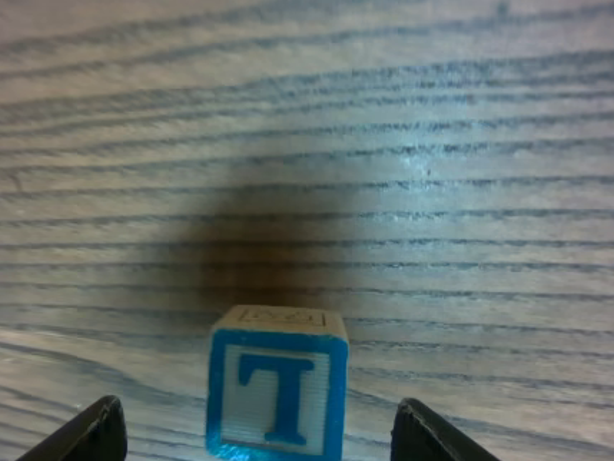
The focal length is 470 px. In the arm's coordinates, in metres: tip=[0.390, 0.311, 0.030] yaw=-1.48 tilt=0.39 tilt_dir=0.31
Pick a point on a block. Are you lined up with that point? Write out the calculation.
Block: pixel (281, 348)
Spot straight below the gripper: (256, 419)
Error right in the picture ≈ 0.005 m
Error up in the picture ≈ 0.015 m
Picture right, in the arm's axes = (cos(yaw), sin(yaw)) = (cos(-1.48), sin(-1.48)) = (0.091, -0.996)
Picture up, in the arm's axes = (-sin(yaw), cos(yaw)) = (0.996, 0.091)
Move = error right * picture right + error up * picture up = 0.005 * (0.091, -0.996) + 0.015 * (0.996, 0.091) = (0.015, -0.004) m
New position = tip + move = (0.390, 0.311) + (0.015, -0.004) = (0.405, 0.307) m
Length of the move = sqrt(0.015^2 + (-0.004)^2) = 0.016 m
Lined up (within 0.02 m)? 0.016 < 0.02, so yes
